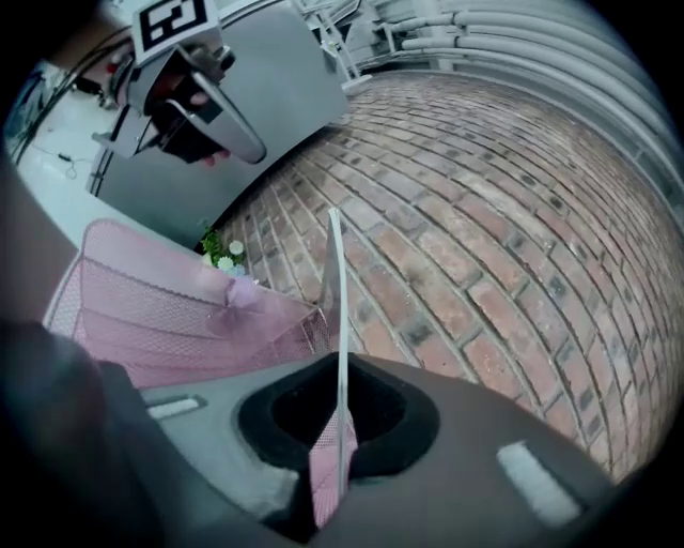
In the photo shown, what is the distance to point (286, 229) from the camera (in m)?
0.433

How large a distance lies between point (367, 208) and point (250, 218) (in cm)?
46.8

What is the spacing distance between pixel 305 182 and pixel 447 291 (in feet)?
1.679

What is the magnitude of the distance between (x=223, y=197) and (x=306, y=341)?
0.622m

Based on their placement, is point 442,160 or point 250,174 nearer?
point 442,160

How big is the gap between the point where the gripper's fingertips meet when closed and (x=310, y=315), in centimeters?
20.0

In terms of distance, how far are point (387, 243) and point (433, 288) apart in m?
0.115

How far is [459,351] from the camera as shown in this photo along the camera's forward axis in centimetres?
18.9

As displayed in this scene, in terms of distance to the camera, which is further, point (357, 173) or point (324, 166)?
point (324, 166)

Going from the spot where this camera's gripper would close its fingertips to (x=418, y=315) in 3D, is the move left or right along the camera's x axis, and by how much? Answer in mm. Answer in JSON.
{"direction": "right", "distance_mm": 124}

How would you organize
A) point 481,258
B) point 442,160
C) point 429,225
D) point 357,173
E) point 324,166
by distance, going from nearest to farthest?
point 481,258 → point 429,225 → point 442,160 → point 357,173 → point 324,166

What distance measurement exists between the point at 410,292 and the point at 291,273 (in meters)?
0.261

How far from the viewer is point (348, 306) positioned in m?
0.282

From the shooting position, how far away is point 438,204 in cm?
27.6

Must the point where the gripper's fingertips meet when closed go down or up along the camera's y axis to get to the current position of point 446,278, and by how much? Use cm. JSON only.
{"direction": "up", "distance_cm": 4.6}

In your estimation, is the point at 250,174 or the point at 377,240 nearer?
the point at 377,240

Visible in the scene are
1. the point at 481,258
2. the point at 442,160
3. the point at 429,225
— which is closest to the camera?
the point at 481,258

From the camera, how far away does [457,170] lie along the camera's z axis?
0.282 meters

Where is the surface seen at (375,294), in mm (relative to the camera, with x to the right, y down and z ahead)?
(57, 35, 269)

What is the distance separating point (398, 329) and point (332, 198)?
34.5 centimetres

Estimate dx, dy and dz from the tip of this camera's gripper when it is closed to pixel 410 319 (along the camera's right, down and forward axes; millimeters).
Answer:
(112, 17, 126)

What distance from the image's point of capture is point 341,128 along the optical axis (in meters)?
0.566

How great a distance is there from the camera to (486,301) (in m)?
0.193

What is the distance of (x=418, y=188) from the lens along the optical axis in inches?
12.07

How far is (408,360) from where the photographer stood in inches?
8.41

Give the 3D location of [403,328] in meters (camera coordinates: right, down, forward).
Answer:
(0.094, 0.083, 0.233)

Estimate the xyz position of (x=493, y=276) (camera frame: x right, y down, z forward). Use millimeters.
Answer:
(235, 4, 199)
